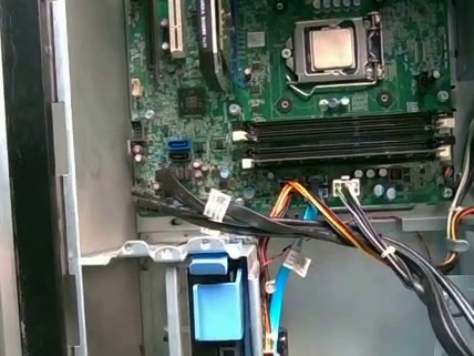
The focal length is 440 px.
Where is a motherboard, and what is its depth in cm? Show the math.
Location: (281, 69)
Edge pixels: (131, 83), (450, 83)
Apparent size = 450 - 131 = 319 px
Actual size ~ 24.1 cm
Distance from the camera = focal length * actual size / apparent size = 440 * 24.1 / 319 = 33.2 cm
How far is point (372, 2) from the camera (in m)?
0.326
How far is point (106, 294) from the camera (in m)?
0.283
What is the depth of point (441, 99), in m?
0.323
